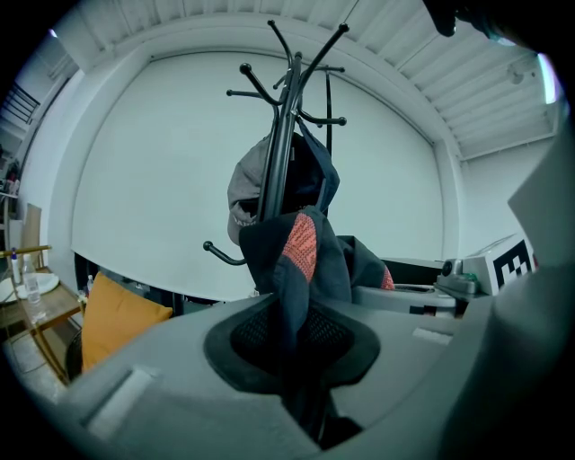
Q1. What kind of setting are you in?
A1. You are indoors, in a room with white walls and a ribbed white ceiling.

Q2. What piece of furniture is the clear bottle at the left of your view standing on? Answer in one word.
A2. Table

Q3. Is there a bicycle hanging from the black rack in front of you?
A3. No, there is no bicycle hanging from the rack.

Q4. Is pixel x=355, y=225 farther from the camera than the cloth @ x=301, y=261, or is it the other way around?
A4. Pixel x=355, y=225

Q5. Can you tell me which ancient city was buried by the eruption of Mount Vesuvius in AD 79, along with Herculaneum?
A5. Pompeii was buried along with Herculaneum by that eruption.

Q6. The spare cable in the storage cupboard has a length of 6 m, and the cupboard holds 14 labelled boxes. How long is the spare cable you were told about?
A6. The spare cable is 6 m long.

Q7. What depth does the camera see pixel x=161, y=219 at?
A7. ~49 cm

